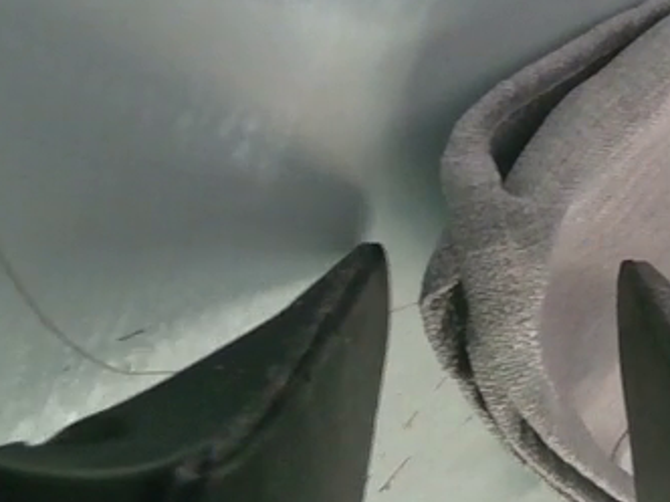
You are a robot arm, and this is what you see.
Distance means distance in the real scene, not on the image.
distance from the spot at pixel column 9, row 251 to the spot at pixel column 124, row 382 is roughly 3 centimetres
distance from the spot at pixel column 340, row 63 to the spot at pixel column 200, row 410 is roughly 6 centimetres
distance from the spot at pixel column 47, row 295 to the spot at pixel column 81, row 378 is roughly 2 centimetres
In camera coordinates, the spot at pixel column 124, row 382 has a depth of 13 centimetres.
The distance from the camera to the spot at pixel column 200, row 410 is 9 centimetres.
